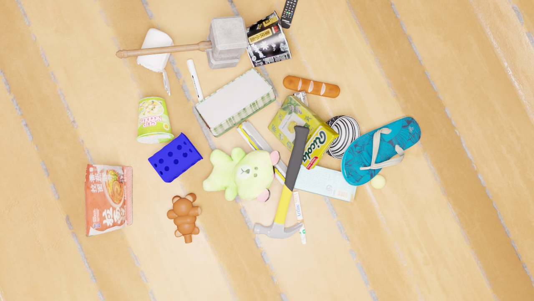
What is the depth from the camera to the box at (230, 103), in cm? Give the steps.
Edge pixels: (204, 122), (267, 81)
Real span across the view ≈ 20.4 cm
Apparent span = √((267 - 204)² + (122 - 81)²) = 75 px
Focal length ≈ 380 px
Depth = focal length · real span / apparent span = 380 · 20.4 / 75 = 103.4 cm
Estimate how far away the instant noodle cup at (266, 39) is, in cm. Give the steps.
Edge pixels: (274, 11), (290, 58)
Real span across the view ≈ 13.9 cm
Apparent span = √((290 - 274)² + (58 - 11)²) = 50 px
Depth = focal length · real span / apparent span = 380 · 13.9 / 50 = 105.6 cm
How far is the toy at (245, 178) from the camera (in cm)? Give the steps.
Edge pixels: (203, 181), (272, 181)
Real span across the view ≈ 18.3 cm
Apparent span = 272 - 203 = 69 px
Depth = focal length · real span / apparent span = 380 · 18.3 / 69 = 100.8 cm
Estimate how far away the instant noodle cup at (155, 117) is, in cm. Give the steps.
Edge pixels: (155, 96), (155, 143)
Real span across the view ≈ 12.6 cm
Apparent span = 143 - 96 = 47 px
Depth = focal length · real span / apparent span = 380 · 12.6 / 47 = 101.9 cm
